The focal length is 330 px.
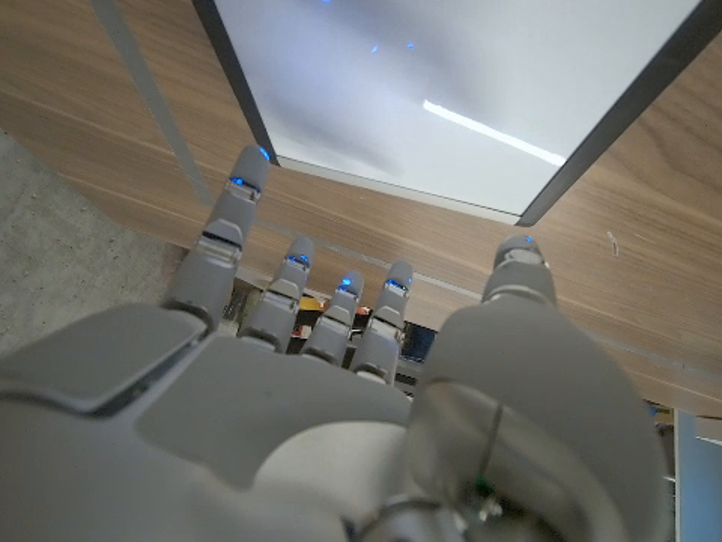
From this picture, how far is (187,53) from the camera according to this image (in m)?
0.21

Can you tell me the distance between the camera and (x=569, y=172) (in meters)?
0.19

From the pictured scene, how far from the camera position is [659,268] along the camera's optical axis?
0.871 feet

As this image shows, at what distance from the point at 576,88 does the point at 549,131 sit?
26 millimetres

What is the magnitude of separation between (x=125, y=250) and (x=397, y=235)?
2.014 feet

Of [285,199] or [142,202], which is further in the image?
[142,202]

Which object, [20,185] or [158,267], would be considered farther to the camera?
[158,267]

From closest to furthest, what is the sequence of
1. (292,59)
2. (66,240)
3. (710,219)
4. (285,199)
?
(292,59), (710,219), (285,199), (66,240)

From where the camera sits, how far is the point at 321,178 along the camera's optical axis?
0.959 feet

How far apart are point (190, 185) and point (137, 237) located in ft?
1.42

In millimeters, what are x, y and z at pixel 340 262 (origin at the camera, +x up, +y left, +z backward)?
(10, 27, -473)

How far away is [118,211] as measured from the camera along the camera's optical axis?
1.827ft

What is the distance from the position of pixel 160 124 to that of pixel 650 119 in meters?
0.34

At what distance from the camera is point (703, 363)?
1.399ft

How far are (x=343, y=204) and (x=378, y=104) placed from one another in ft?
0.46

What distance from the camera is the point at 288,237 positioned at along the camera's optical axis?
1.446 feet

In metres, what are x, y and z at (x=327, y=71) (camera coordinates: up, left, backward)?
(0.097, 0.017, -0.178)

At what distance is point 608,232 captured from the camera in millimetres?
243

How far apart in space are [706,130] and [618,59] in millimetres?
70

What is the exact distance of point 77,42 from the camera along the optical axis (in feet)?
0.77

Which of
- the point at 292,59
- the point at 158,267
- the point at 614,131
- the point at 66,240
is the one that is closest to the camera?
the point at 614,131

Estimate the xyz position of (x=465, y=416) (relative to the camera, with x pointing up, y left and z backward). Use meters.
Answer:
(-0.024, -0.019, -0.059)
